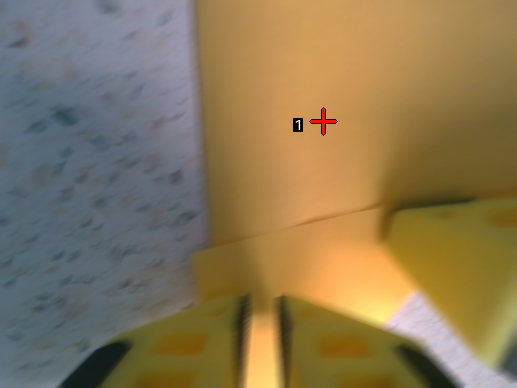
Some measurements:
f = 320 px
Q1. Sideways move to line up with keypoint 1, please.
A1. Right: 18mm.

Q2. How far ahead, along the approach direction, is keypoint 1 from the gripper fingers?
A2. 28mm.

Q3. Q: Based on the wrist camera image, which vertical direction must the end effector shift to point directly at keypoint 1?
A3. Up.

